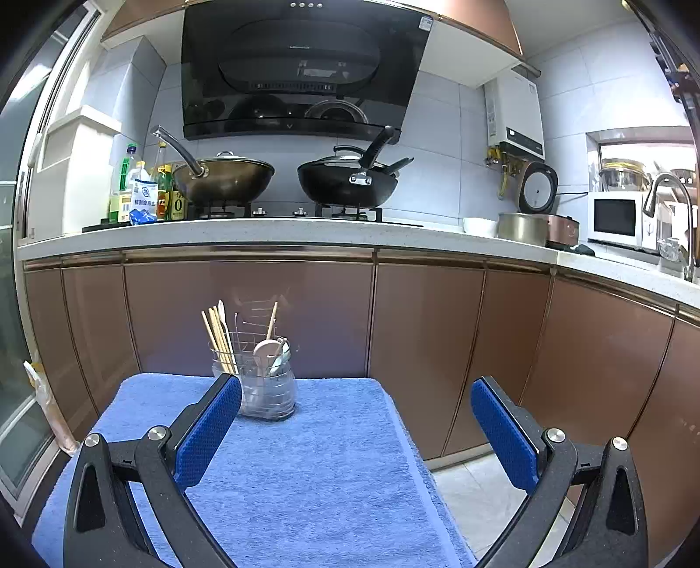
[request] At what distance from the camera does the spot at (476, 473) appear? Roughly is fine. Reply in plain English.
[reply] The z-distance from the camera to the spot at (476, 473) is 76 cm.
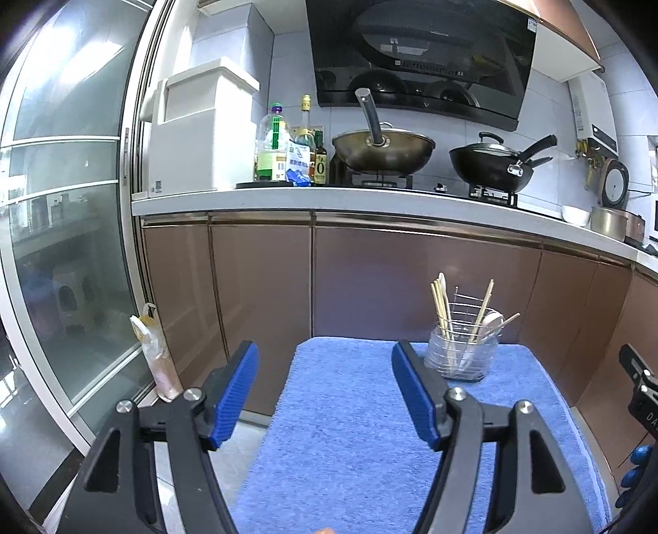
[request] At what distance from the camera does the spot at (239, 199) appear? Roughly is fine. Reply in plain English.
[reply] The z-distance from the camera to the spot at (239, 199) is 51 cm.
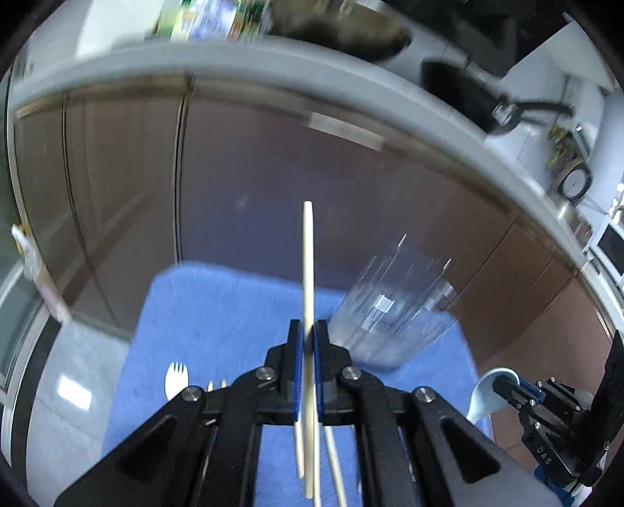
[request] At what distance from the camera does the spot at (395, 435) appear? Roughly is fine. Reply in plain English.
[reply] The z-distance from the camera to the spot at (395, 435) is 5 cm.
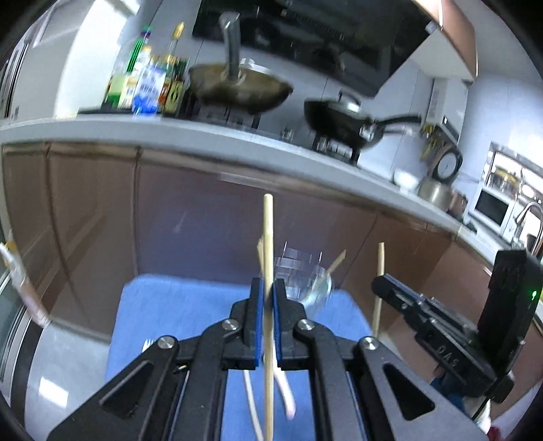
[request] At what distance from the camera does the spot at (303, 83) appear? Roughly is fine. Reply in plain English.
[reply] The z-distance from the camera to the spot at (303, 83) is 76 cm.
